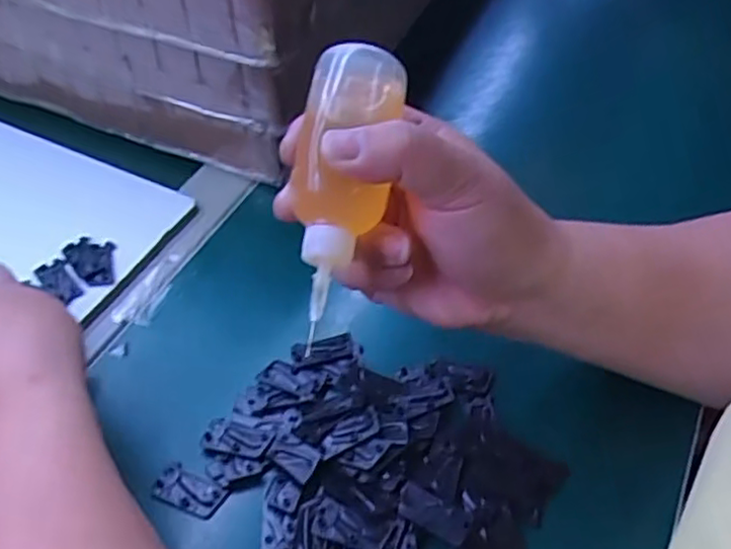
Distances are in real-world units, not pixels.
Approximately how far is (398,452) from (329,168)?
0.493 feet

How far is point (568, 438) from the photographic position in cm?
35.1

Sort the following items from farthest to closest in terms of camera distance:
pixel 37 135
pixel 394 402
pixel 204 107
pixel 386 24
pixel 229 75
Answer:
pixel 386 24, pixel 37 135, pixel 204 107, pixel 229 75, pixel 394 402

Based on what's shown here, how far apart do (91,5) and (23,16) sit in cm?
7.7

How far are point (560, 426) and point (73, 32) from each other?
371 millimetres

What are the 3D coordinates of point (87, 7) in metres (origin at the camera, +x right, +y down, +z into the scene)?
(-0.160, -0.153, 0.393)

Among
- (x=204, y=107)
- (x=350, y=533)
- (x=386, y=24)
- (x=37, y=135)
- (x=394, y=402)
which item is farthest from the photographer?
(x=386, y=24)

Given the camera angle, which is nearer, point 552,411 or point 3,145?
point 552,411

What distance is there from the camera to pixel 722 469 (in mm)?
257

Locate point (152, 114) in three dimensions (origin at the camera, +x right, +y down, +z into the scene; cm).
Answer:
(-14.7, -11.0, 47.0)

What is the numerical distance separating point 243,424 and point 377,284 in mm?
113

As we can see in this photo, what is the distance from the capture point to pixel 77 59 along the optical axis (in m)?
0.451

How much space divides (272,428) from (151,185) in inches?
7.97

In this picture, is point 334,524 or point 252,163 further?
point 252,163

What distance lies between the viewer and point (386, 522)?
12.28 inches

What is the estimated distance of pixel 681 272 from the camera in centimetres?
31.8

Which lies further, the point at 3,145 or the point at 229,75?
the point at 3,145

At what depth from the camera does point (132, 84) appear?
44.8 cm

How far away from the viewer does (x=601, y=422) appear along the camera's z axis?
355 mm

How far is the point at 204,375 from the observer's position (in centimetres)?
39.0

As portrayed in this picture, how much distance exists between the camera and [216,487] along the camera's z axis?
32.7cm

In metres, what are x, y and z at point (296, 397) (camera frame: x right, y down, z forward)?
(-0.036, 0.064, 0.356)

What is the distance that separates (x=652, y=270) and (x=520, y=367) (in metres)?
0.089
